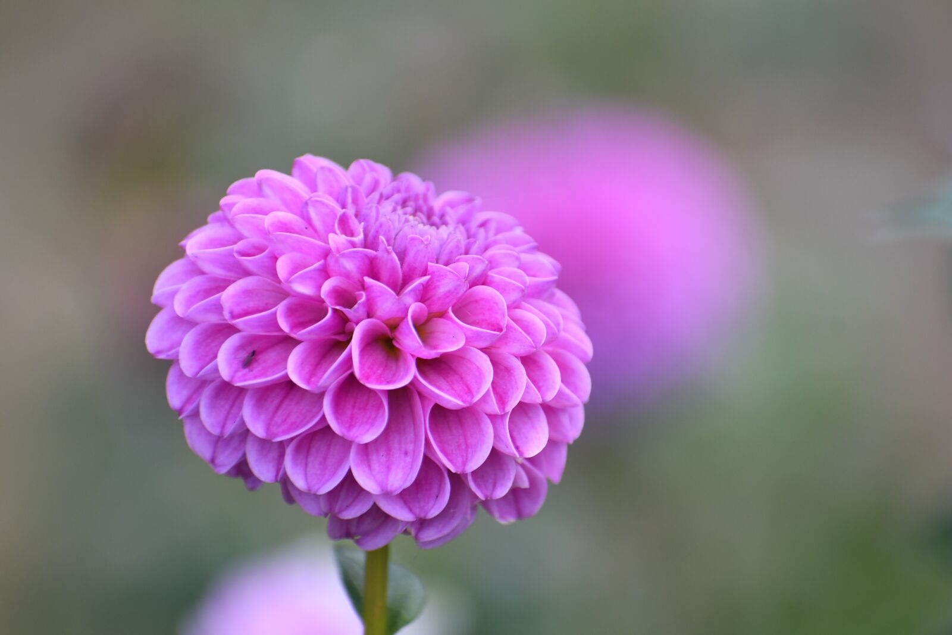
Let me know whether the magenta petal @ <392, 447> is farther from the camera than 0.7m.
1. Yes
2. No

2

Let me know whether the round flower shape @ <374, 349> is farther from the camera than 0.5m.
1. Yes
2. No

2

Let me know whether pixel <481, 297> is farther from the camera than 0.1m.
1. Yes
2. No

1

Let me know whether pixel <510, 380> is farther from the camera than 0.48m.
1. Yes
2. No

2

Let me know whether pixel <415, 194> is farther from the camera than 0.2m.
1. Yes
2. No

1

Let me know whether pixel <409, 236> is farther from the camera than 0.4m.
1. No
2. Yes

1

